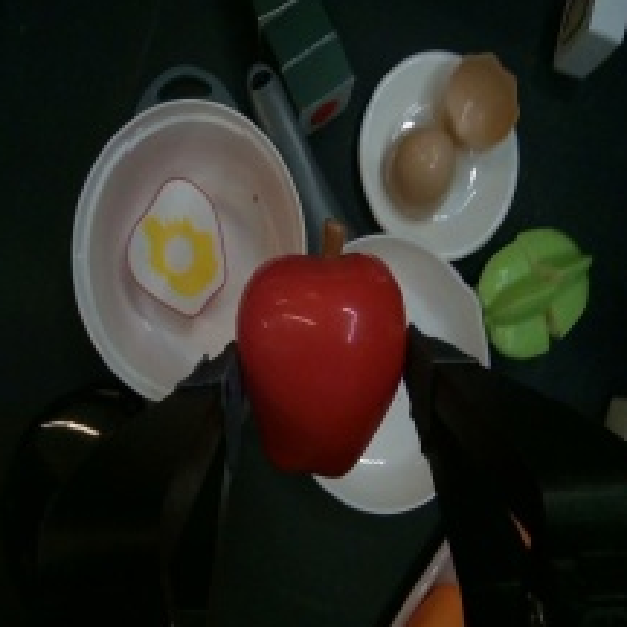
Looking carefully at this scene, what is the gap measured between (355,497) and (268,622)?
3.07 inches

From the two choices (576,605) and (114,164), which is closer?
(576,605)

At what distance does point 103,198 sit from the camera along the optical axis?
0.227 m

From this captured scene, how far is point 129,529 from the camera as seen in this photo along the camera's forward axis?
0.232 ft

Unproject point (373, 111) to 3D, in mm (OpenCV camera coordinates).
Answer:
(37, -94, 283)

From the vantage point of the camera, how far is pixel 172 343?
0.856ft

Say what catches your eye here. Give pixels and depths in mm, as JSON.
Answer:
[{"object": "dark pot", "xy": [103, 506], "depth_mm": 73}]

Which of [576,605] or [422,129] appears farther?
[422,129]

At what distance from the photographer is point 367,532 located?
276 millimetres

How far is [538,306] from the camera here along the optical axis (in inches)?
10.70

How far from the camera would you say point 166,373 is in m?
0.248

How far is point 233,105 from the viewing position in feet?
0.781

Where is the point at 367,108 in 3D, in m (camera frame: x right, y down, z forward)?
(0.033, -0.096, 0.284)

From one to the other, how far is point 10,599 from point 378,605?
224mm

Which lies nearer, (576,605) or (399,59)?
(576,605)

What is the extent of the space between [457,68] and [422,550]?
215mm

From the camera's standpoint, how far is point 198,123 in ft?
0.781

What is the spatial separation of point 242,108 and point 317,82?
2.36 inches
